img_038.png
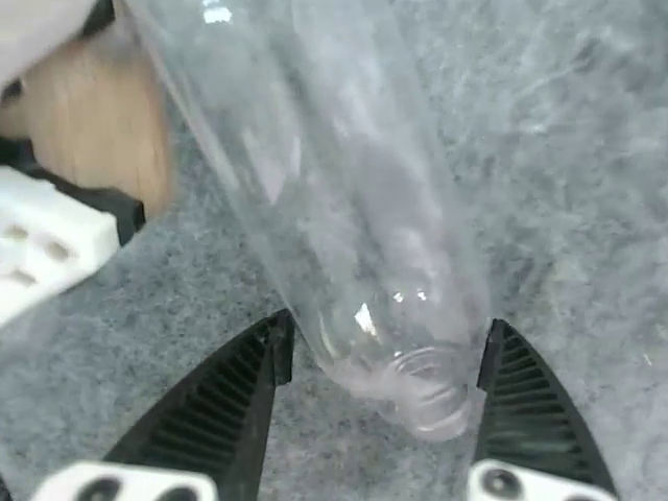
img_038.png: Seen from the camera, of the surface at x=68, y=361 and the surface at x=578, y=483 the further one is the surface at x=68, y=361.
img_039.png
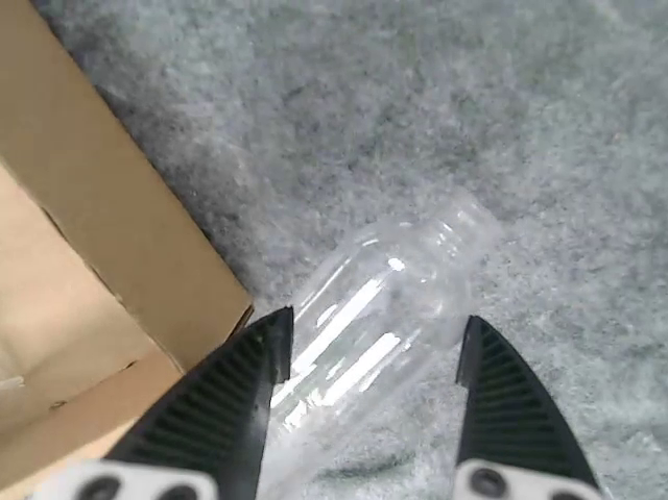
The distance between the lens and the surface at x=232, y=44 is fifteen centimetres.
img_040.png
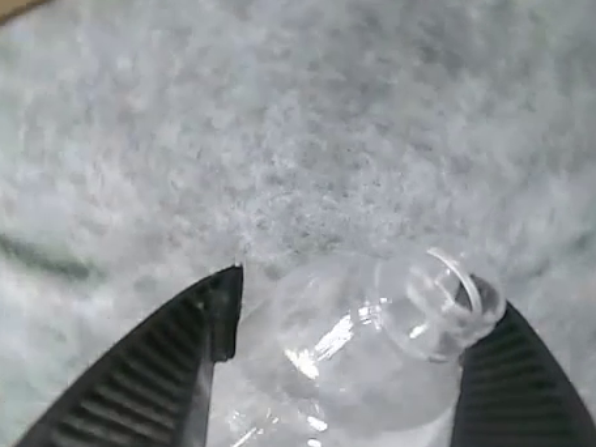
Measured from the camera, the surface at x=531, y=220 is fifteen centimetres away.
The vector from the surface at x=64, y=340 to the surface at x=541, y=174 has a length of fourteen centimetres.
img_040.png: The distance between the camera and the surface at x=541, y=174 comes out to fifteen centimetres.
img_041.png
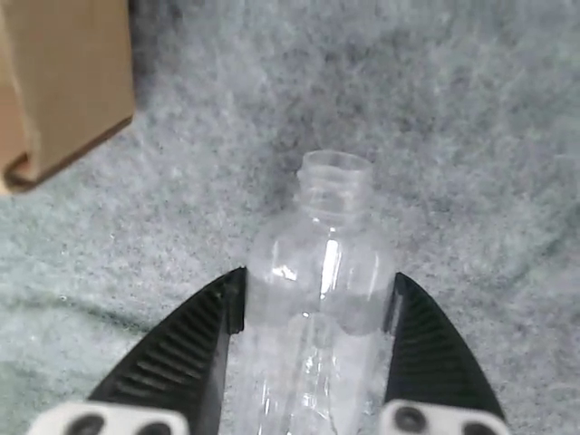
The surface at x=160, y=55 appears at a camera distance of twelve centimetres.
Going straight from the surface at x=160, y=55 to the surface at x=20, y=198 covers seven centimetres.
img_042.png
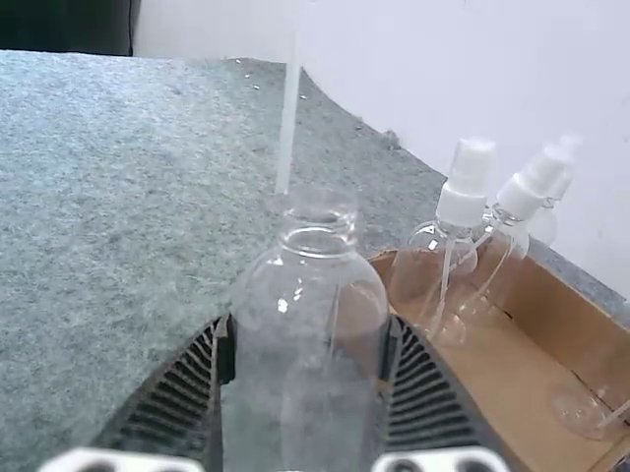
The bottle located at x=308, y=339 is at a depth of twelve centimetres.
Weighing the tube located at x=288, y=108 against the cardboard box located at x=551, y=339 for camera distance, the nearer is the cardboard box.
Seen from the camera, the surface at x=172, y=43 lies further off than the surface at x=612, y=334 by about seventy-five centimetres.
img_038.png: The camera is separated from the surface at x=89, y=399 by fourteen centimetres.
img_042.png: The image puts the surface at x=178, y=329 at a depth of twenty-six centimetres.
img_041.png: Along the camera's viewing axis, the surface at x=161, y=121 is twelve centimetres out.
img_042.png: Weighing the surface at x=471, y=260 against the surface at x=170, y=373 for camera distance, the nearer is the surface at x=170, y=373.
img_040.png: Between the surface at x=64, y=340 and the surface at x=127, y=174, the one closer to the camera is the surface at x=127, y=174.
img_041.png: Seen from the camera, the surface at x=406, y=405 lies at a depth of eight centimetres.
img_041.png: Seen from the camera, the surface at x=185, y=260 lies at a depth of fourteen centimetres.
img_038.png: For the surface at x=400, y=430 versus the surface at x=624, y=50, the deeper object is the surface at x=400, y=430.
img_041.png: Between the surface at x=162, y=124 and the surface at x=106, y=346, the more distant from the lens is the surface at x=106, y=346.
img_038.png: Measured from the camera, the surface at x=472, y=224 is thirteen centimetres away.
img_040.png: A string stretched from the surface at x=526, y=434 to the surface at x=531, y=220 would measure eight centimetres.
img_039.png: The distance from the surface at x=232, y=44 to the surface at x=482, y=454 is fourteen centimetres.
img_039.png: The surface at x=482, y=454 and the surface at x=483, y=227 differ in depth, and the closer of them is the surface at x=482, y=454.
